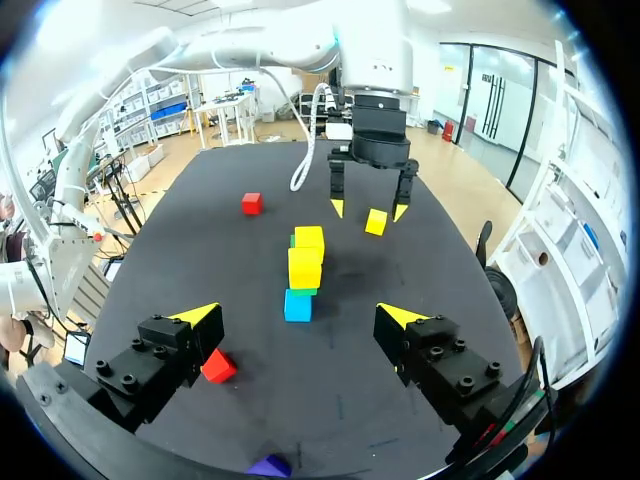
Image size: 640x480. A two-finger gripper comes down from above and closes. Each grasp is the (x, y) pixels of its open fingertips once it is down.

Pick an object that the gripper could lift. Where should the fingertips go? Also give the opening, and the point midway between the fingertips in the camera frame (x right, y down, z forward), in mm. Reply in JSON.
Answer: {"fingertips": [[281, 266], [332, 266]], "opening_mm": 56, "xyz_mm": [1, 37, 230]}

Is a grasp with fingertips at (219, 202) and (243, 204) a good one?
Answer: No

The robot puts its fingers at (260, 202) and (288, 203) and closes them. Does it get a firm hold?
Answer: No

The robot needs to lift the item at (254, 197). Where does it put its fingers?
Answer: [[241, 216], [263, 198]]

